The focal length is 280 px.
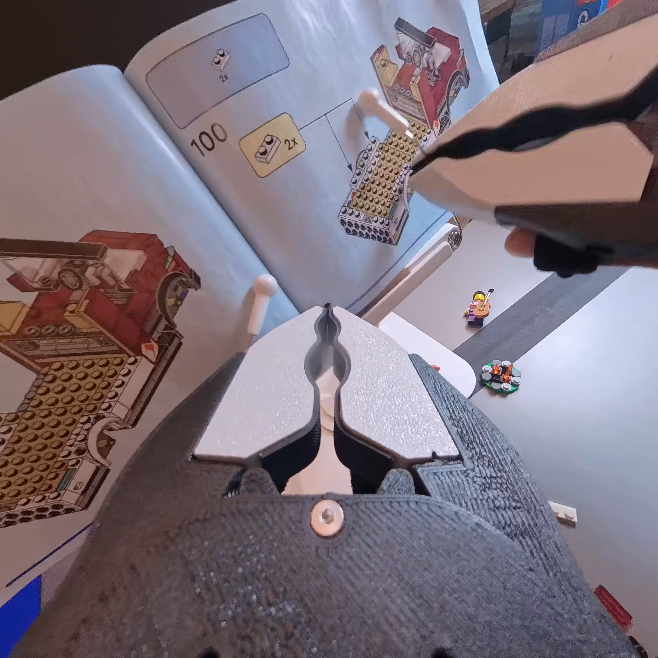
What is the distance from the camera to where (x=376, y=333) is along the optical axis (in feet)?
0.350

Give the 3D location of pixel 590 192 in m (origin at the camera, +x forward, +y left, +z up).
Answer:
(0.094, -0.089, 0.047)

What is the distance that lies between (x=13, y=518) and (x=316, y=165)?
0.189 metres

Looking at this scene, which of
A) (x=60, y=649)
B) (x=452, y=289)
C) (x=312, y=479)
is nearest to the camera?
(x=60, y=649)

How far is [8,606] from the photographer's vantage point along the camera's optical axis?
25.3 cm

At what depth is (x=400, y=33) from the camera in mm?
136

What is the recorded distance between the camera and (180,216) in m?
0.101

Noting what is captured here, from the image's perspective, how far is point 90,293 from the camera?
94 mm

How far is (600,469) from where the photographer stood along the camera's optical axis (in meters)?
0.203

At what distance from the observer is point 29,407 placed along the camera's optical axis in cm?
9.5

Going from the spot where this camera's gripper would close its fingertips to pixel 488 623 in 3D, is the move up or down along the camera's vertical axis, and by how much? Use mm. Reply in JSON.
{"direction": "down", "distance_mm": 51}

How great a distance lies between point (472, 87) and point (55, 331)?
23.7 centimetres

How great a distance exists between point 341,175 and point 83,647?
0.161m

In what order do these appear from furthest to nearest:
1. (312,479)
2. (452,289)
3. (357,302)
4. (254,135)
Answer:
1. (452,289)
2. (312,479)
3. (357,302)
4. (254,135)

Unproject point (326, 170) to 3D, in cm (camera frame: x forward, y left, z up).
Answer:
(13.4, 0.1, 7.7)

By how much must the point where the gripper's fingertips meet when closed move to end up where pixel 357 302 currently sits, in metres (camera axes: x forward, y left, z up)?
(0.014, -0.017, 0.006)

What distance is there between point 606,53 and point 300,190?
11.9 cm

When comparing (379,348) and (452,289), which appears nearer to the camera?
(379,348)

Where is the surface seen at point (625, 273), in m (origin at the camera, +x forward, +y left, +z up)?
(0.288, -0.310, 0.058)

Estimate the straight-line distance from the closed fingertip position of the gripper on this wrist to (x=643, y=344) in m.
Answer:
0.295

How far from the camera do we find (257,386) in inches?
3.25

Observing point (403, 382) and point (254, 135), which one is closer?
point (403, 382)

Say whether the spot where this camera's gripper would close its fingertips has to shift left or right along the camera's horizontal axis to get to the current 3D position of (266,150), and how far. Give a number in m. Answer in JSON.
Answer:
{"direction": "left", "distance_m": 0.026}

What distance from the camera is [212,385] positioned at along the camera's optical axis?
0.083m

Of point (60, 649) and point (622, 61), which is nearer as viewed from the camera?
point (60, 649)

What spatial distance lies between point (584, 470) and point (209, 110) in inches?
12.49

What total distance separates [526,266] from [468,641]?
0.389 metres
